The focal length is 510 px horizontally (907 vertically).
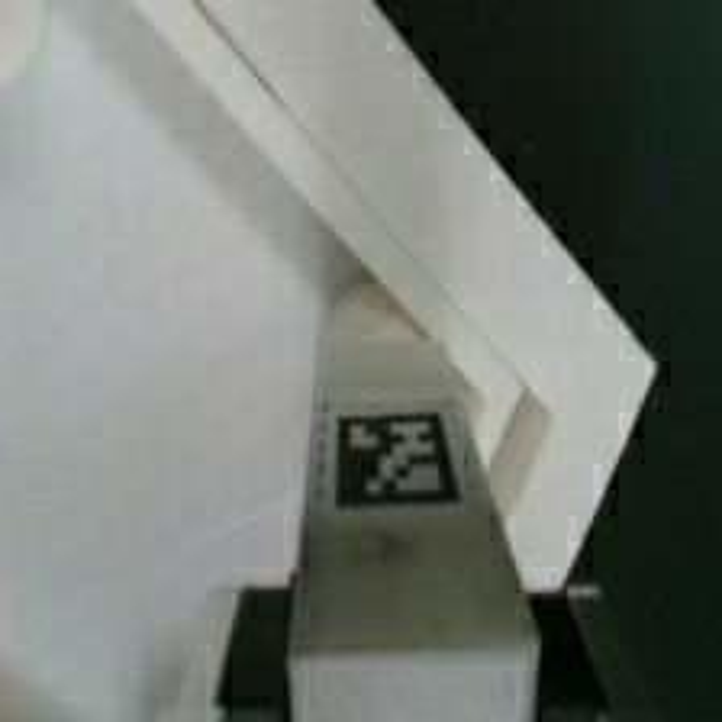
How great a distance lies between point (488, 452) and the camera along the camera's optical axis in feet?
0.418

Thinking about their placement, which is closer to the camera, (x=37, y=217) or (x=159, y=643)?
(x=37, y=217)

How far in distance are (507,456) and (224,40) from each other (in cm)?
8.9

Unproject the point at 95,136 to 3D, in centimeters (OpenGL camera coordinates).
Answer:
(-7.0, 3.2, -13.2)

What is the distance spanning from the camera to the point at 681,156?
0.148m

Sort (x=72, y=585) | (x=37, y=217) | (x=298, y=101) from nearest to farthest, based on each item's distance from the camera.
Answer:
1. (x=298, y=101)
2. (x=37, y=217)
3. (x=72, y=585)

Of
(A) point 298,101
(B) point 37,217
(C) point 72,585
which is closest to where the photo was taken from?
(A) point 298,101

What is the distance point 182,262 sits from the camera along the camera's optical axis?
139 millimetres

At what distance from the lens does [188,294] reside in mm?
141

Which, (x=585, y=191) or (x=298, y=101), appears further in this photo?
(x=585, y=191)

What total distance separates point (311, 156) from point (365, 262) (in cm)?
1.8

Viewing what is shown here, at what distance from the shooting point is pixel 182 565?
0.512ft

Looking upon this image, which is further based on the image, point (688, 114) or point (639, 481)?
point (639, 481)

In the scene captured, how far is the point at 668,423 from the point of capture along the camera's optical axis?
0.164 metres

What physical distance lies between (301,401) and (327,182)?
4.8 centimetres

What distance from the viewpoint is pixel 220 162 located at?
0.135 metres

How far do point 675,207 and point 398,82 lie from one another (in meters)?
0.094

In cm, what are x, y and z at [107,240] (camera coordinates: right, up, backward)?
(-6.9, 1.7, -13.7)

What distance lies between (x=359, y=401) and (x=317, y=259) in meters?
0.051

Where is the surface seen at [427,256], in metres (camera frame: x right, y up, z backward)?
(0.014, 0.013, -0.117)

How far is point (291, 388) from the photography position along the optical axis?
0.485 feet

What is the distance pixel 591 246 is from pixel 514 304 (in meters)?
0.045

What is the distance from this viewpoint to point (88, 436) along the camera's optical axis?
0.481 feet
